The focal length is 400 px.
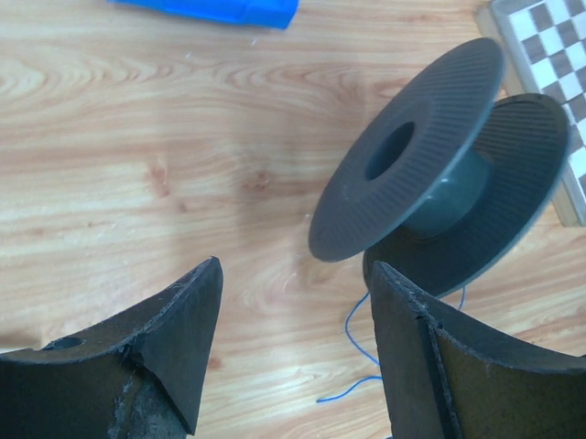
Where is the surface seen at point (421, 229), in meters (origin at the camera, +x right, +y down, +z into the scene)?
(0.097, 0.007, 0.298)

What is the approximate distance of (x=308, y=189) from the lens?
1.279 feet

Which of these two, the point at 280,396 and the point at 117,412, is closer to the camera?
the point at 117,412

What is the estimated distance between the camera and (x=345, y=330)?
0.392 meters

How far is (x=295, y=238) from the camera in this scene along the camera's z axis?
0.383m

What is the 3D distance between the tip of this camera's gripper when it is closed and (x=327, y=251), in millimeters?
136

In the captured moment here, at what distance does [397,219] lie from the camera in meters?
0.225

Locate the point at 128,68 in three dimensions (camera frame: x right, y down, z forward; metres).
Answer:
(-0.143, -0.132, 0.347)

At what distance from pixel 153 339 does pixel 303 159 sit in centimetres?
32.4

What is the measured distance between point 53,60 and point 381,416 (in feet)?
1.466

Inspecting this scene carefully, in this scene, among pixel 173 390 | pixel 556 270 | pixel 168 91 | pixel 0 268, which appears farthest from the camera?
pixel 556 270

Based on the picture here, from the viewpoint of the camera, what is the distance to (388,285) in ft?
0.396

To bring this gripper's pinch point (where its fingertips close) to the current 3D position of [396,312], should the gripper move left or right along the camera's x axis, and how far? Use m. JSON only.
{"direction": "right", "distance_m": 0.029}

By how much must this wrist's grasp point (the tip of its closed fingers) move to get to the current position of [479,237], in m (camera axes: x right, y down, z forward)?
(0.119, -0.007, 0.102)

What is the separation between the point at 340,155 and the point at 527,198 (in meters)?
0.199

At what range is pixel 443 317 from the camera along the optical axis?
9.3 cm

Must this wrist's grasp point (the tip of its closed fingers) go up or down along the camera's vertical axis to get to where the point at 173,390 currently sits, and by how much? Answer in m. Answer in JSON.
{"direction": "down", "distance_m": 0.022}

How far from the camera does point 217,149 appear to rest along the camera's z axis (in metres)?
0.366

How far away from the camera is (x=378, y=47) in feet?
1.389

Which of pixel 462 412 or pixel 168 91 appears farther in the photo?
pixel 168 91

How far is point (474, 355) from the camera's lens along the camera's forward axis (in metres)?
0.067

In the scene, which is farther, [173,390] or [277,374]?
[277,374]

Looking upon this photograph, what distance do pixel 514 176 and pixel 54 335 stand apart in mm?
364

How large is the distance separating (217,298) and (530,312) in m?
0.454

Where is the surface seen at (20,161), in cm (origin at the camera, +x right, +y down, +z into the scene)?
(-21.9, -4.7, 31.8)

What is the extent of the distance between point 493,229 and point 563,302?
1.090 ft

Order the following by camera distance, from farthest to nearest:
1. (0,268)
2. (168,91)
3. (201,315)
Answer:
(168,91) > (0,268) > (201,315)
